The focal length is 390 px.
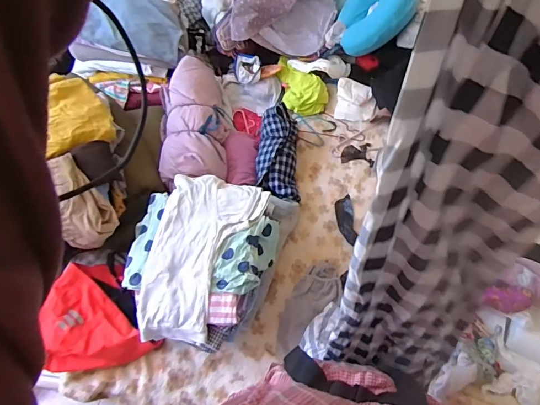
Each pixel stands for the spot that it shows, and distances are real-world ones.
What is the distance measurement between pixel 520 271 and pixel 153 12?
47.49 inches

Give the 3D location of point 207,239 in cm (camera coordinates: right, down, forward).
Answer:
(-13.1, 7.7, 83.3)

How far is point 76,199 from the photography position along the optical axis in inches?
33.63

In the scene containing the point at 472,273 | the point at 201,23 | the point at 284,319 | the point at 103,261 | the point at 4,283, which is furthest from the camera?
the point at 201,23

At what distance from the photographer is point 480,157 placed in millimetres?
267

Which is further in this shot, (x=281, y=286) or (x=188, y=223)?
(x=281, y=286)

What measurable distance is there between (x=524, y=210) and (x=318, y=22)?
1.223 m

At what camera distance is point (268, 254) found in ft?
2.868

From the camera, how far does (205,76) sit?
112.7 centimetres

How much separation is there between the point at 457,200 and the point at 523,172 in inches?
2.01

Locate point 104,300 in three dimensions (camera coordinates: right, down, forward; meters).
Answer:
(-0.372, 0.223, 0.914)

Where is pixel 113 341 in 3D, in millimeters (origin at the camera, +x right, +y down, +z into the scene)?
(-334, 299, 865)

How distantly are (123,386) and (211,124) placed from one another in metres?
0.664

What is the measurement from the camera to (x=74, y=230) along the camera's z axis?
0.878m

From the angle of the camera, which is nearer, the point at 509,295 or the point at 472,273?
the point at 472,273

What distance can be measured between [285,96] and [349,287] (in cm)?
96.9

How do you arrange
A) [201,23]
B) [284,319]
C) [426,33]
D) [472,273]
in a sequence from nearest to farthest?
[426,33]
[472,273]
[284,319]
[201,23]

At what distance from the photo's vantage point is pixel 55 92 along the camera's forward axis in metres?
0.981

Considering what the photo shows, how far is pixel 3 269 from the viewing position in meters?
0.137

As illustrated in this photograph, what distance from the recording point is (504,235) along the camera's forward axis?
0.326 m

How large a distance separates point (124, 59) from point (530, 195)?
1.231 metres

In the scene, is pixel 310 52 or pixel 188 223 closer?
pixel 188 223

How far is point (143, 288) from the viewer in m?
0.812
